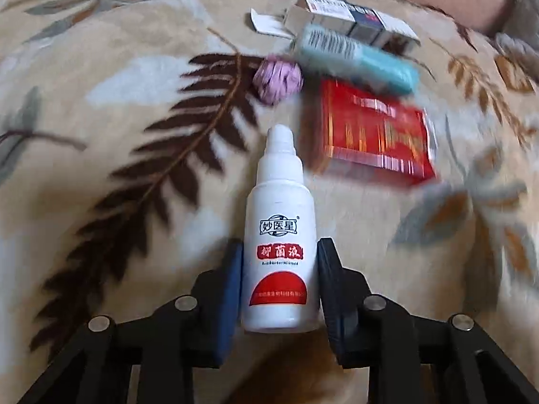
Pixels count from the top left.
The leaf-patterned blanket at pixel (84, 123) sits 0.13 meters from the camera.
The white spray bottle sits 0.09 meters from the camera.
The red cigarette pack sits 0.16 meters from the camera.
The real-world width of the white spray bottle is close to 0.03 meters.
